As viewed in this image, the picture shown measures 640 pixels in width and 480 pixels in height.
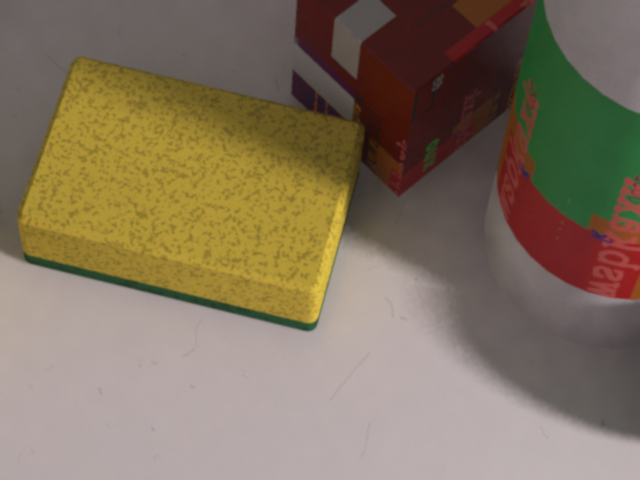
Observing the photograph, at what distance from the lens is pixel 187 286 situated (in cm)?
73.2

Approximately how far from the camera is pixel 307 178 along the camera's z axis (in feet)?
2.398

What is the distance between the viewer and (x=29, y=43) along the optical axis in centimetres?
79.1

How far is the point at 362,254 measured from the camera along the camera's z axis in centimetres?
75.6

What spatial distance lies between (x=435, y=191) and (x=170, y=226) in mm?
107

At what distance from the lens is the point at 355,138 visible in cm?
73.9

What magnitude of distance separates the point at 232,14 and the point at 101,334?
0.142 metres

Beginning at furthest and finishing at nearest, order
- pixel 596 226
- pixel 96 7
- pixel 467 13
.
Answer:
1. pixel 96 7
2. pixel 467 13
3. pixel 596 226

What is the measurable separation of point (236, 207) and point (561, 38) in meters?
0.157

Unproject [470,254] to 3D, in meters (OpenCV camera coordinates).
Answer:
(0.054, 0.005, 0.758)

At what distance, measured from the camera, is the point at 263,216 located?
723 mm

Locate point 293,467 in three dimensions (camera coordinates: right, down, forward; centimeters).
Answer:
(-0.9, 7.8, 71.8)

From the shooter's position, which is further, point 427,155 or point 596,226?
point 427,155

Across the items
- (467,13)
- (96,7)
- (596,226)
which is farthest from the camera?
(96,7)

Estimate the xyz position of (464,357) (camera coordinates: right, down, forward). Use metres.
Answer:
(0.051, 0.041, 0.739)

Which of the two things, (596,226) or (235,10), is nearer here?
(596,226)

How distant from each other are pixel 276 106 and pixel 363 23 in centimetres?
5.0

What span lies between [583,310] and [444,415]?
6.0cm

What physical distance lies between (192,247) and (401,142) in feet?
0.272

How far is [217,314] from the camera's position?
0.743 meters

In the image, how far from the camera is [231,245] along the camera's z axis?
0.718 m

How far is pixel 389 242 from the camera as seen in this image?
75.9 centimetres
